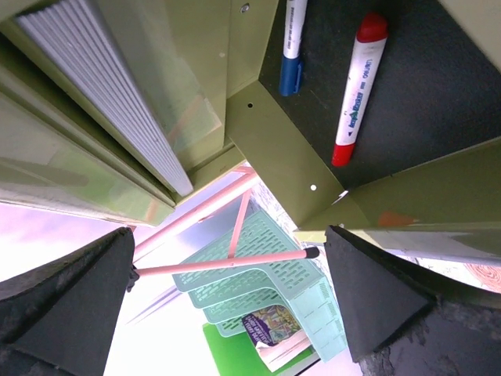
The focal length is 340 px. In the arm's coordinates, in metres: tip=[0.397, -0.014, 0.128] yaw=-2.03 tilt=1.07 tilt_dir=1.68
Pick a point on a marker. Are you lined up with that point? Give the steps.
Marker: at (372, 34)
Going straight down, the gripper lands at: (419, 108)
Offset right in the picture ≈ -0.035 m
Offset up in the picture ≈ 0.024 m
Picture right, in the arm's axes = (cos(yaw), sin(yaw)) = (cos(-2.03), sin(-2.03)) = (-0.443, -0.896)
Picture up, in the arm's axes = (-sin(yaw), cos(yaw)) = (0.896, -0.443)
Move = offset right × picture right + offset up × picture up = -0.035 × (-0.443, -0.896) + 0.024 × (0.896, -0.443) = (0.037, 0.021) m
New position = tip + move = (0.397, -0.014) + (0.037, 0.021) = (0.434, 0.007) m
Distance to move = √(0.037² + 0.021²) = 0.043 m
Lined up (within 0.02 m)? 0.043 ≥ 0.02, so no
